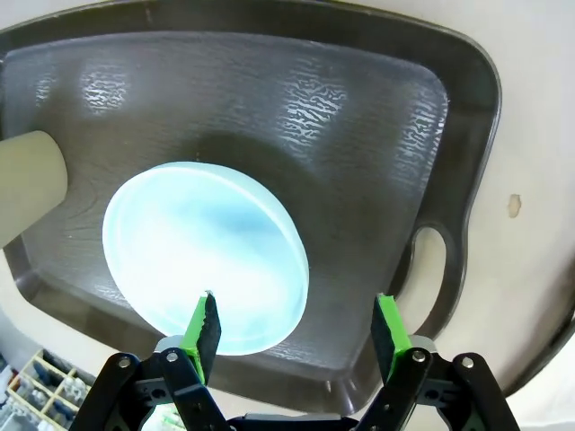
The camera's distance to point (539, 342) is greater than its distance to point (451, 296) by 46 millimetres.
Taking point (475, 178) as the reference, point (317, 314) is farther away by 86 millimetres.
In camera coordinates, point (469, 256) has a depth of 188 millimetres.
